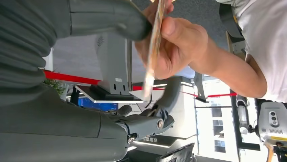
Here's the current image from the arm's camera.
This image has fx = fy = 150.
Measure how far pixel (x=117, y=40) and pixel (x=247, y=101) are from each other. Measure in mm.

1550 millimeters

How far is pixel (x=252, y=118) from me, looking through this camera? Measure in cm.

156.6 centimeters

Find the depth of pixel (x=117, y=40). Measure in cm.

130.3 centimeters

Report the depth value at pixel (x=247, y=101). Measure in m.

1.612 meters

